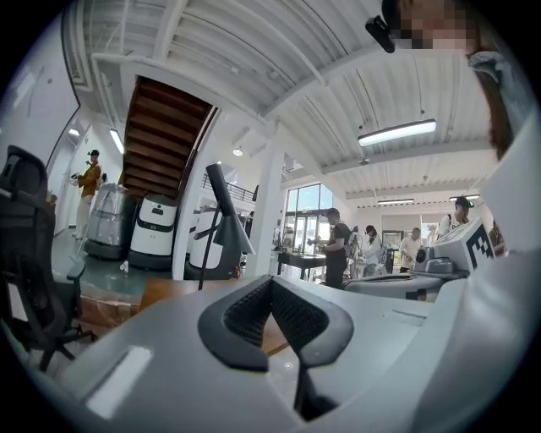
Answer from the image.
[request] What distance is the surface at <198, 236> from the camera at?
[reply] It's about 153.2 centimeters away.
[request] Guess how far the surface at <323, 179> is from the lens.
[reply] Looks like 293.7 centimeters.
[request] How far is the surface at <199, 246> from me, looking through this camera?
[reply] Somewhere near 149.2 centimeters.
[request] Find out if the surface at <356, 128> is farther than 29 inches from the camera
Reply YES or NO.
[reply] YES
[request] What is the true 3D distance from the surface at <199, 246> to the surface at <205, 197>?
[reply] It comes to 524.7 centimeters.
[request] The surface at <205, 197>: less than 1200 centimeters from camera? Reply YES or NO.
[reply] YES
